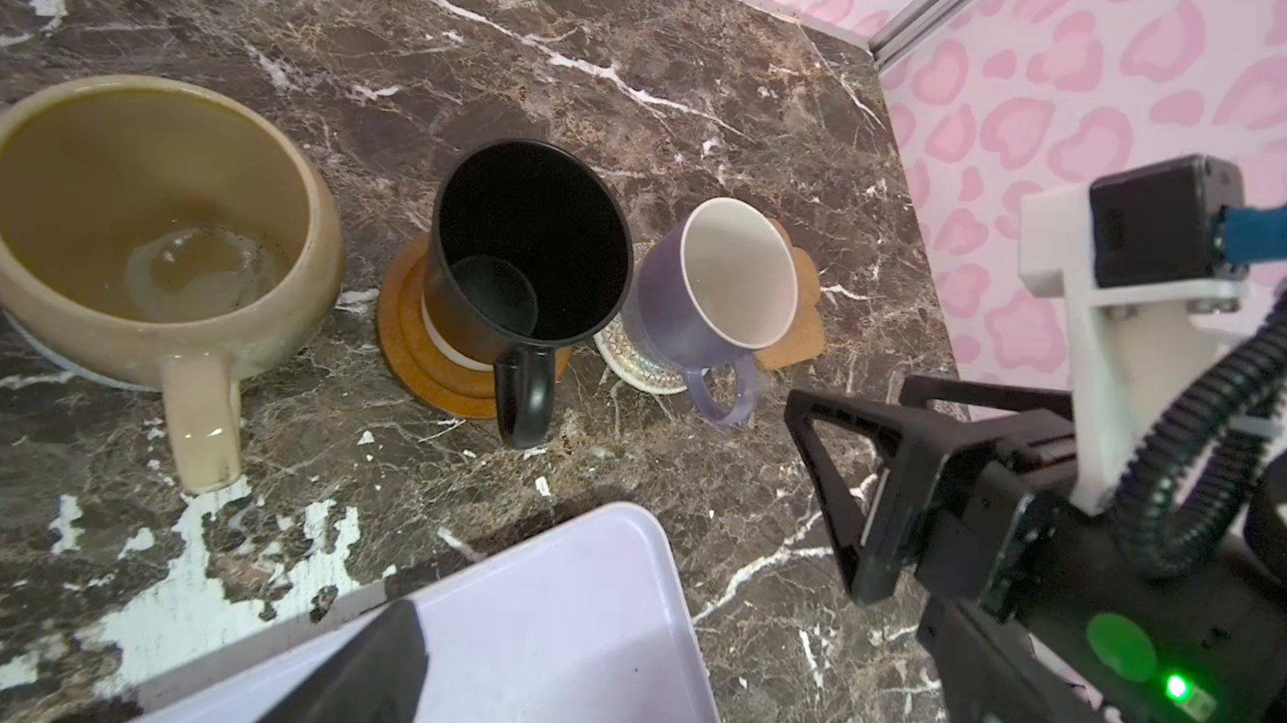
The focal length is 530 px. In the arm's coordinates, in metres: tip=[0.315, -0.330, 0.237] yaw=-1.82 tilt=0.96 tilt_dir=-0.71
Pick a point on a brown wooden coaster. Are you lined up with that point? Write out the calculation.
Brown wooden coaster: pixel (455, 388)
Spot straight below the gripper: (427, 576)
Gap right in the image ≈ -0.001 m
Gap up in the image ≈ 0.089 m
Image right, in the arm's axes = (cos(yaw), sin(yaw)) = (cos(-1.82), sin(-1.82)) = (-0.247, -0.969)
Image up, in the arm's axes = (-sin(yaw), cos(yaw)) = (0.969, -0.247)
Move = gap right × image right + gap up × image up = -0.001 × (-0.247, -0.969) + 0.089 × (0.969, -0.247) = (0.086, -0.021) m
New position = tip + move = (0.315, -0.330) + (0.086, -0.021) = (0.401, -0.351) m
Distance to move = √(0.086² + (-0.021)²) = 0.089 m
Lined up (within 0.02 m)? 0.089 ≥ 0.02, so no
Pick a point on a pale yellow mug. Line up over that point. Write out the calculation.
Pale yellow mug: pixel (153, 225)
Spot straight below the gripper: (427, 576)
Gap right in the image ≈ -0.134 m
Gap up in the image ≈ 0.135 m
Image right, in the arm's axes = (cos(yaw), sin(yaw)) = (cos(-1.82), sin(-1.82)) = (-0.247, -0.969)
Image up, in the arm's axes = (-sin(yaw), cos(yaw)) = (0.969, -0.247)
Move = gap right × image right + gap up × image up = -0.134 × (-0.247, -0.969) + 0.135 × (0.969, -0.247) = (0.164, 0.097) m
New position = tip + move = (0.315, -0.330) + (0.164, 0.097) = (0.479, -0.233) m
Distance to move = √(0.164² + 0.097²) = 0.191 m
Lined up before moving (within 0.02 m)? 0.191 ≥ 0.02, so no
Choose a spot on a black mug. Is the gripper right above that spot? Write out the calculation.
Black mug: pixel (529, 258)
Spot straight below the gripper: (427, 576)
Gap right in the image ≈ 0.025 m
Gap up in the image ≈ 0.159 m
Image right, in the arm's axes = (cos(yaw), sin(yaw)) = (cos(-1.82), sin(-1.82)) = (-0.247, -0.969)
Image up, in the arm's axes = (-sin(yaw), cos(yaw)) = (0.969, -0.247)
Move = gap right × image right + gap up × image up = 0.025 × (-0.247, -0.969) + 0.159 × (0.969, -0.247) = (0.148, -0.063) m
New position = tip + move = (0.315, -0.330) + (0.148, -0.063) = (0.463, -0.393) m
Distance to move = √(0.148² + (-0.063)²) = 0.161 m
Lined up (within 0.02 m)? 0.161 ≥ 0.02, so no
